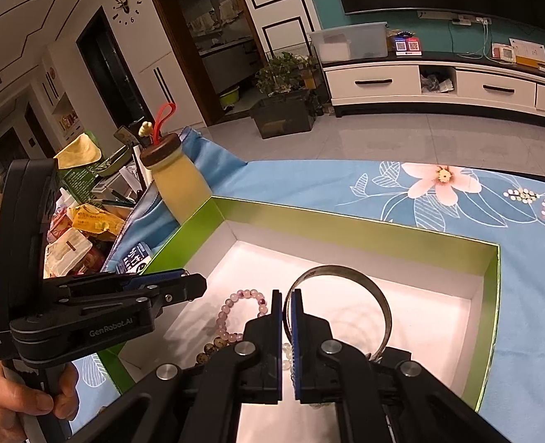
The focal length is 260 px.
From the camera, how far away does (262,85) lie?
5.695 feet

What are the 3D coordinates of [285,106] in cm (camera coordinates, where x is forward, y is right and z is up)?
(153.4, 7.5, 74.6)

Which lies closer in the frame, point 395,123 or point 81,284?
point 81,284

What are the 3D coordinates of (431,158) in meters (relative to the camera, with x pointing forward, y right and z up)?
(1.024, 0.751, 0.309)

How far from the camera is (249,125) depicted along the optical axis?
6.976 ft

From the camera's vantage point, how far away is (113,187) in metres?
0.437

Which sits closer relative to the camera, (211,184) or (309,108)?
(211,184)

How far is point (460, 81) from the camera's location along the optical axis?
1.039 m

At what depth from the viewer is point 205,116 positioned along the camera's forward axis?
247.6 cm

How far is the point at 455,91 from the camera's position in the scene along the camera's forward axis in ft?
3.696

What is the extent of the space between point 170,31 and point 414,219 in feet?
8.801

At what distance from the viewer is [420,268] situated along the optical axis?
17.3 centimetres

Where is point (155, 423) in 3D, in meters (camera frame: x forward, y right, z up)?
(0.044, -0.031, -0.050)

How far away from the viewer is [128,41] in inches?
77.77

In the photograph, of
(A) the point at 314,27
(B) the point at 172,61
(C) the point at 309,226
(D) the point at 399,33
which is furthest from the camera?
(B) the point at 172,61

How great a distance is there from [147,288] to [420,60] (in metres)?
1.648

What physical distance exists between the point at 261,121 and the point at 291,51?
0.647m

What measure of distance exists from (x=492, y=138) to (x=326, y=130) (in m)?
1.039

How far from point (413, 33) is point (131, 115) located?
11.807ft

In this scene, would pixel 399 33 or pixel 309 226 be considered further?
pixel 399 33

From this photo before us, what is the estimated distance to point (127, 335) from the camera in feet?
0.353

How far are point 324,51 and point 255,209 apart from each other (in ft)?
5.072

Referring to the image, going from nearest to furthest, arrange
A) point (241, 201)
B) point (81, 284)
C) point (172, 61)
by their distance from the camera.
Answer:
point (81, 284) < point (241, 201) < point (172, 61)
